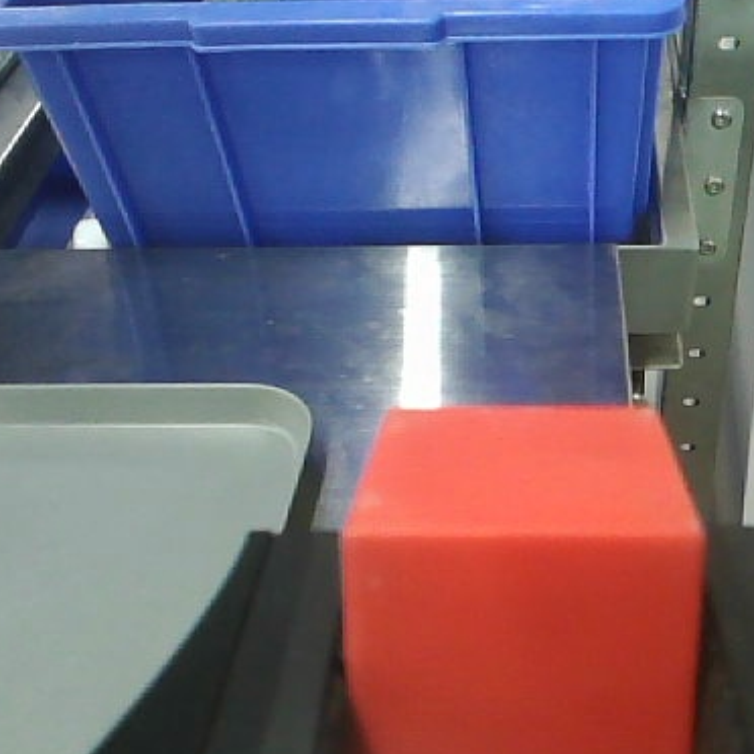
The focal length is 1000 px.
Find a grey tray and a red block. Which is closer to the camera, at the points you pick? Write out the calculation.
Grey tray: pixel (61, 525), depth ≈ 39.3 cm
Red block: pixel (525, 540), depth ≈ 9.1 cm
Depths: 9.1 < 39.3
Closer: red block
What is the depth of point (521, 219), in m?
0.577
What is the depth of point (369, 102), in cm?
52.4
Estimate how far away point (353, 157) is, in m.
0.548
